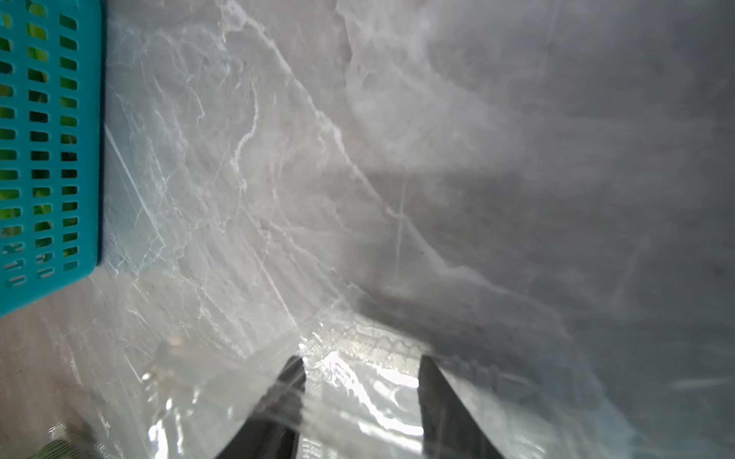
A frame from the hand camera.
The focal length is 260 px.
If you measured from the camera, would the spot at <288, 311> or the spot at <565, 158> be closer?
spot at <565, 158>
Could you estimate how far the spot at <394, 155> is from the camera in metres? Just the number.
0.102
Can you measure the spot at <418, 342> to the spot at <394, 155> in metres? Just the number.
0.072
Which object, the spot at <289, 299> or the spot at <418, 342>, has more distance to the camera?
spot at <289, 299>
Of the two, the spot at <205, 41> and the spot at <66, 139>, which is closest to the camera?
spot at <205, 41>
